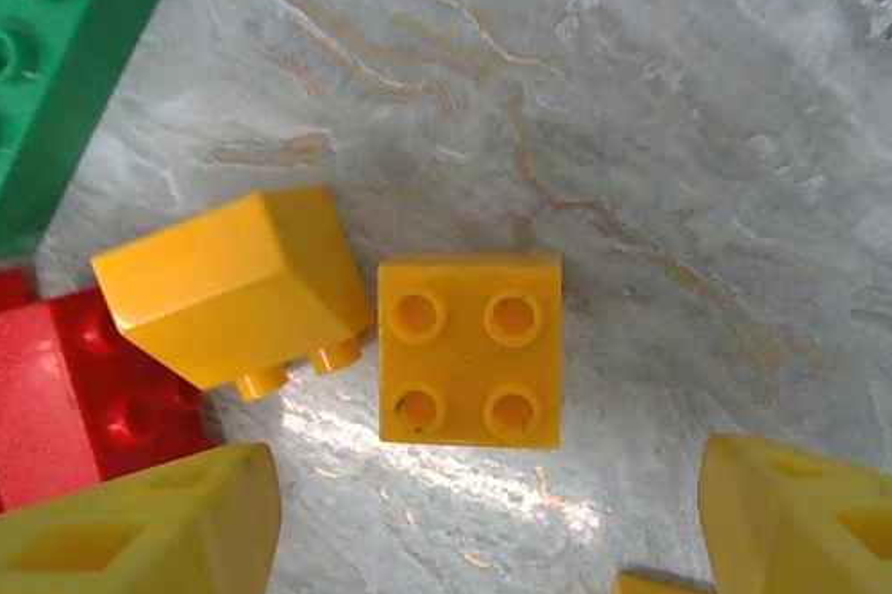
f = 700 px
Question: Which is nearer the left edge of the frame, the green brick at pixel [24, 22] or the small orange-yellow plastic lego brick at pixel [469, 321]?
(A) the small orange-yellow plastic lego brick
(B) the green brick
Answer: B

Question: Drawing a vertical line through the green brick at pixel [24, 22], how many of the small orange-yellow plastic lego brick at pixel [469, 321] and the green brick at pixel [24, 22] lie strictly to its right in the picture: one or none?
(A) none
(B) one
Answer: B

